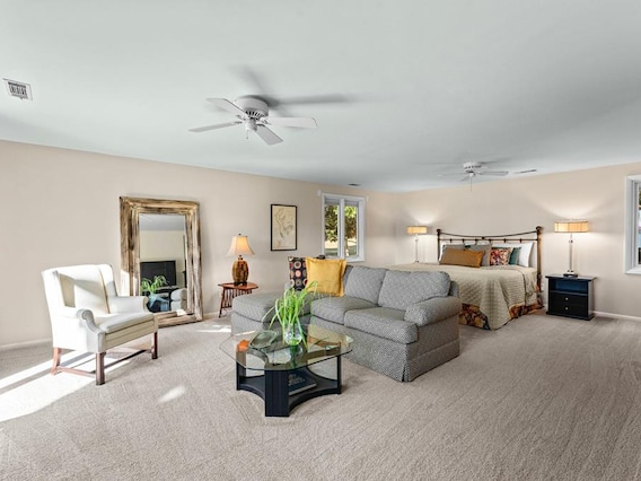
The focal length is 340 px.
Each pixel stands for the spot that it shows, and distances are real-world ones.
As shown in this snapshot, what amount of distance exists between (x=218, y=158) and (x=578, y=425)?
476cm

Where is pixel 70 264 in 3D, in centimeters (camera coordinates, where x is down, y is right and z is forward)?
(31, -316, 435)

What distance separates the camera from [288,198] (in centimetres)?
643

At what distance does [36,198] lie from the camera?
13.5ft

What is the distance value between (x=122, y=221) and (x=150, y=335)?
1.58m

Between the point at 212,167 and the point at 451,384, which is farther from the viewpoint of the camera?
the point at 212,167

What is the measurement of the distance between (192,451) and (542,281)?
6.12 m

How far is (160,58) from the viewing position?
2.12m

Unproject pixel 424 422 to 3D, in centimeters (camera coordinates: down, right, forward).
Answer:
(128, 73, 235)

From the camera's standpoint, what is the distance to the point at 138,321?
11.4ft

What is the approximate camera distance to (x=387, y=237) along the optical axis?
827 centimetres

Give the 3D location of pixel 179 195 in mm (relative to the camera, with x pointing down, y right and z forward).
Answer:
(-675, -2122, 5170)

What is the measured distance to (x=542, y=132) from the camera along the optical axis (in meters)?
3.52

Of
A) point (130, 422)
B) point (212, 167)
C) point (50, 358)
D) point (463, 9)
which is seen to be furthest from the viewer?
point (212, 167)

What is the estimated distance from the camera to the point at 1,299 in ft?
13.0

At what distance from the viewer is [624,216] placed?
16.6ft

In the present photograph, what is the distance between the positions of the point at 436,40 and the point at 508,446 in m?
2.48

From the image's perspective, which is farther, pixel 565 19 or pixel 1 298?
pixel 1 298

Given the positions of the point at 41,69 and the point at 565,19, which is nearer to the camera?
the point at 565,19

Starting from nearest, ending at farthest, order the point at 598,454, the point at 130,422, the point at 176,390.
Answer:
the point at 598,454
the point at 130,422
the point at 176,390

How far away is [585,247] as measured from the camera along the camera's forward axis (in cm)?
547

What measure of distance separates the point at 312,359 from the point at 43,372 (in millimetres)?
2755

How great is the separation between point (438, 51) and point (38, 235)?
473 centimetres
